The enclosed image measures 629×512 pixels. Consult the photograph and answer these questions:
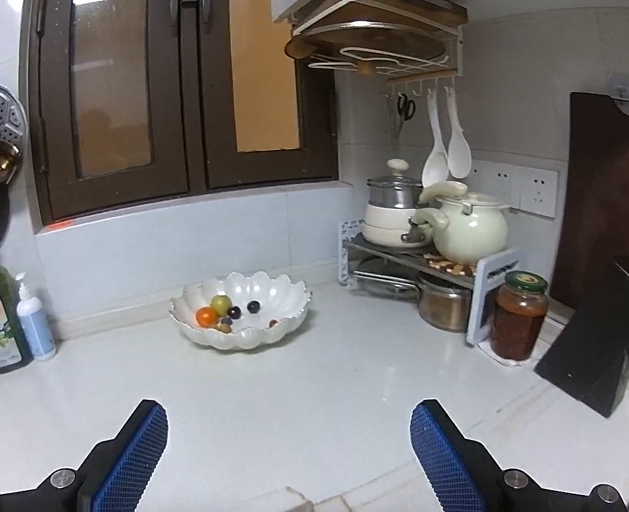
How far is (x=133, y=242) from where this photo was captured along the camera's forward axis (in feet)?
2.39

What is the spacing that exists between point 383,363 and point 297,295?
250mm

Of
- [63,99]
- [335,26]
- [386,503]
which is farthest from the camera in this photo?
[63,99]

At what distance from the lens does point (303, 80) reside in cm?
88.2

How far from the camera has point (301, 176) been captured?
3.109 feet

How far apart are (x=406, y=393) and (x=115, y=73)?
89.5 centimetres

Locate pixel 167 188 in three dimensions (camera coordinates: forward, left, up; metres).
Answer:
(0.799, 0.342, 0.166)

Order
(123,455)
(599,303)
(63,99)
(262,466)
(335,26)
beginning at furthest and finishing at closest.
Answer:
(63,99) > (335,26) > (599,303) > (262,466) > (123,455)

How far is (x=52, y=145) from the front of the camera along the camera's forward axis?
0.64 metres

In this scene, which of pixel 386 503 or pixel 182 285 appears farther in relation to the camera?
pixel 182 285

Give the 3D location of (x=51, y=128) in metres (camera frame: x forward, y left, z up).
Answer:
(0.630, 0.582, 0.313)

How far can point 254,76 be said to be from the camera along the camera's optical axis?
2.741 feet

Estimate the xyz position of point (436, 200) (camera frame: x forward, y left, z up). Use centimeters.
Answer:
(71.4, -24.9, 11.8)

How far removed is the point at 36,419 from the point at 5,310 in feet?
0.83

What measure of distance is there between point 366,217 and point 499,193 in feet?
1.02

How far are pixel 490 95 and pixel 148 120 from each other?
76.7cm

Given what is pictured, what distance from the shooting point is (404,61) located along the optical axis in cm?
64.6

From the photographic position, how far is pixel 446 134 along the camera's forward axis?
71.4 cm

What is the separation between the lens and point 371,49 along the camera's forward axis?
57.3cm

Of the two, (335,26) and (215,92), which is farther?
(215,92)

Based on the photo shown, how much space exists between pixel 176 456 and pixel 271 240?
576mm

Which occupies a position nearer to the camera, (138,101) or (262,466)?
(262,466)

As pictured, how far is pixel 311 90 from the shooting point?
899 mm
